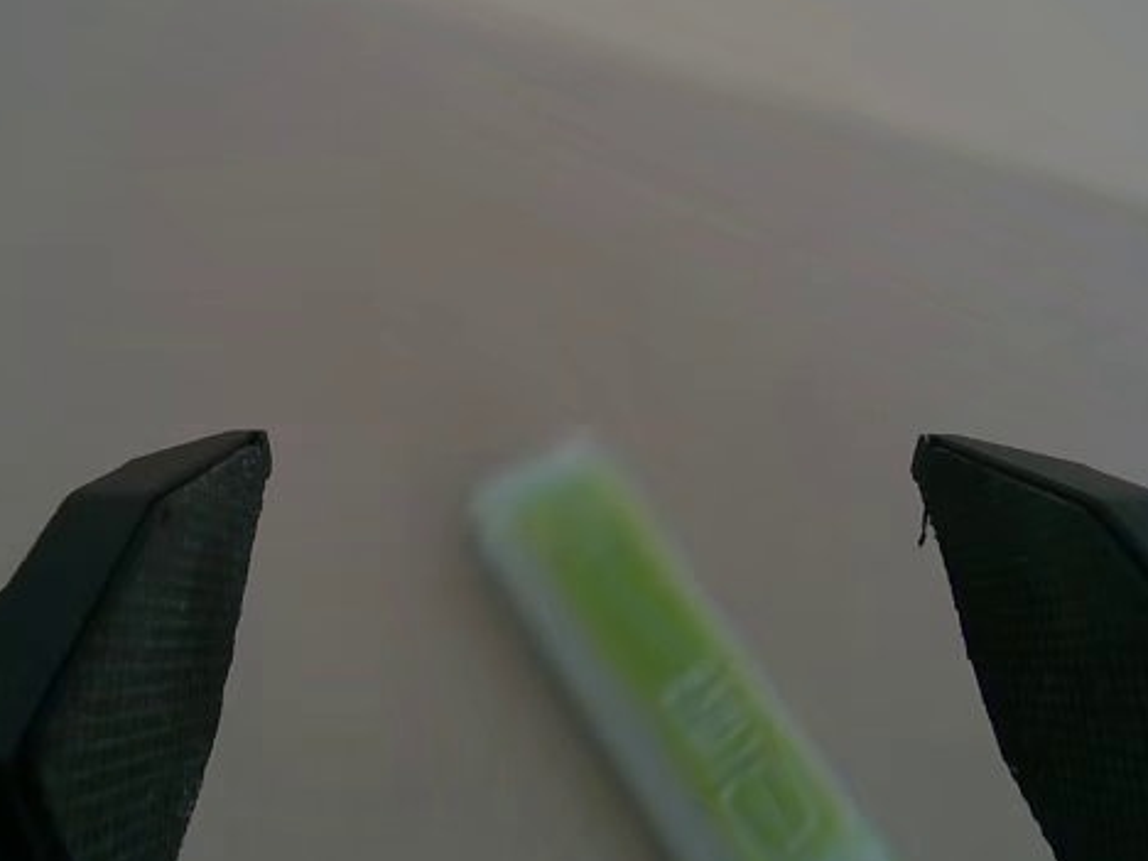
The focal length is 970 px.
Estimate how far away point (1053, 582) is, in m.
0.077
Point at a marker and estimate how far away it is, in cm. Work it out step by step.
Location: (697, 739)
Edge pixels: (628, 792), (775, 694)
Size in pixels = sqrt((775 - 628)^2 + (792 - 694)^2) = 177 px
True size: about 2.9 cm
Depth = focal length * true size / size in pixels = 970 * 2.9 / 177 = 15.9 cm
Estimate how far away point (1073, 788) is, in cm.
7.4
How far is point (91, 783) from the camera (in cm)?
6.3
